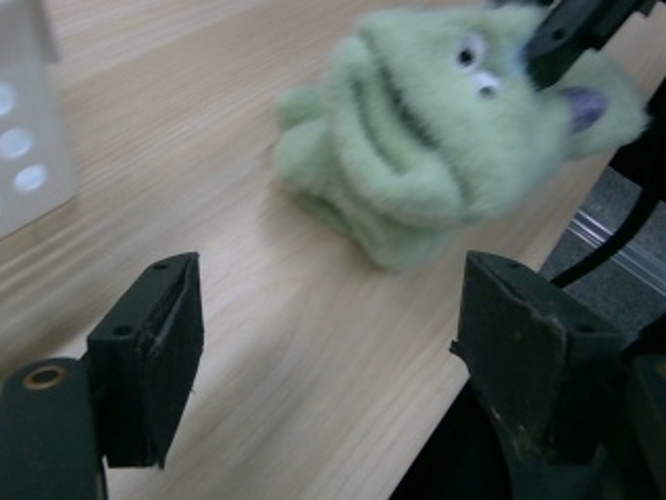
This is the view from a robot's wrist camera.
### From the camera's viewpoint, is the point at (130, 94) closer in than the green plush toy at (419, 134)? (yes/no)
No

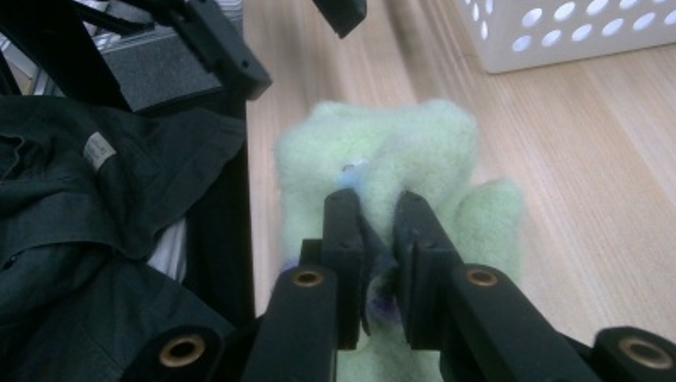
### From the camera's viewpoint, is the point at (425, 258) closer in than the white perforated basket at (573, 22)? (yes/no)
Yes

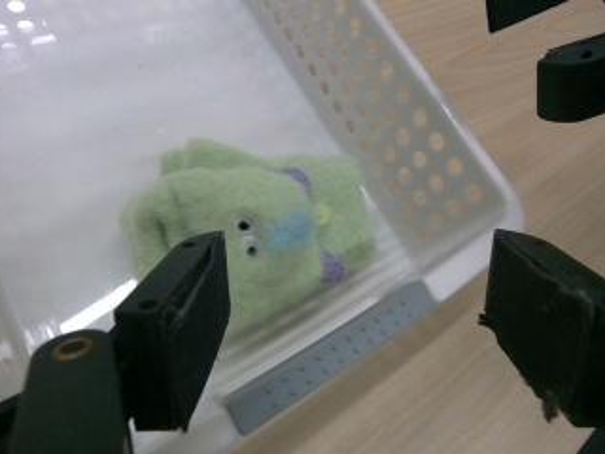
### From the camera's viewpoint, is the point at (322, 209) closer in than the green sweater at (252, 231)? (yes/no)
No

